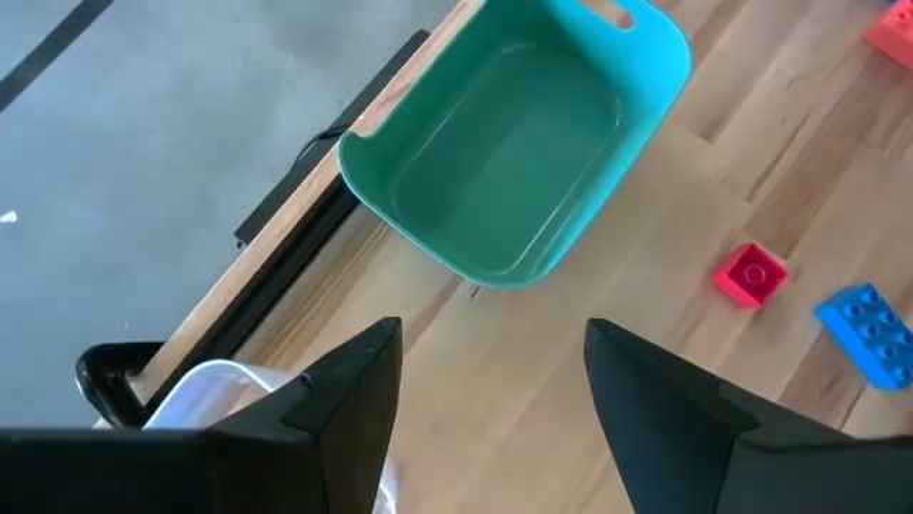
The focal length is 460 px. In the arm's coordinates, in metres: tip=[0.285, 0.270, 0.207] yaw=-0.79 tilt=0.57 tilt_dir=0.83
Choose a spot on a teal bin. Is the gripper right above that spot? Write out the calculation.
Teal bin: at (492, 163)
Spot straight below the gripper: (486, 356)
Error right in the image ≈ 0.007 m
Error up in the image ≈ 0.138 m
Image right, in the arm's axes = (cos(yaw), sin(yaw)) = (cos(-0.79), sin(-0.79)) = (0.704, -0.710)
Image up, in the arm's axes = (-sin(yaw), cos(yaw)) = (0.710, 0.704)
Move = error right * image right + error up * image up = 0.007 * (0.704, -0.710) + 0.138 * (0.710, 0.704) = (0.103, 0.092) m
Target = tip + move = (0.285, 0.270) + (0.103, 0.092) = (0.388, 0.362) m
Distance to move = sqrt(0.103^2 + 0.092^2) = 0.138 m
Lined up (within 0.02 m)? 0.138 >= 0.02, so no
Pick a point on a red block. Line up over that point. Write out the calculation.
Red block: at (749, 276)
Spot straight below the gripper: (486, 356)
Error right in the image ≈ 0.180 m
Error up in the image ≈ 0.051 m
Image right, in the arm's axes = (cos(yaw), sin(yaw)) = (cos(-0.79), sin(-0.79)) = (0.704, -0.710)
Image up, in the arm's axes = (-sin(yaw), cos(yaw)) = (0.710, 0.704)
Move = error right * image right + error up * image up = 0.180 * (0.704, -0.710) + 0.051 * (0.710, 0.704) = (0.163, -0.092) m
Target = tip + move = (0.285, 0.270) + (0.163, -0.092) = (0.448, 0.178) m
Distance to move = sqrt(0.163^2 + (-0.092)^2) = 0.187 m
Lined up already (within 0.02 m)? 0.187 >= 0.02, so no
